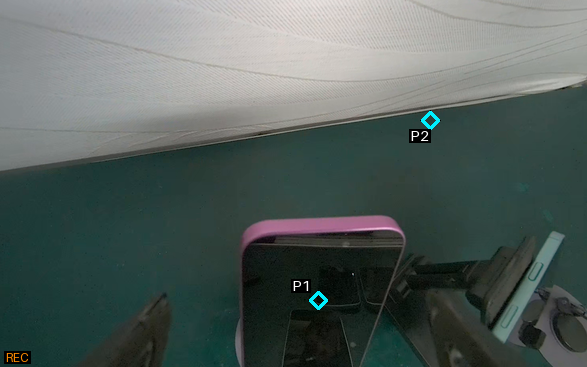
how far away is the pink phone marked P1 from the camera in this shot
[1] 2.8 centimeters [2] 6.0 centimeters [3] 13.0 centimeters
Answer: 3
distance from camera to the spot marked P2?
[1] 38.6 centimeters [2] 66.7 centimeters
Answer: 1
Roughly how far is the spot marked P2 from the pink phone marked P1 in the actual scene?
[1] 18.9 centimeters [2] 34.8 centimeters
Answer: 2
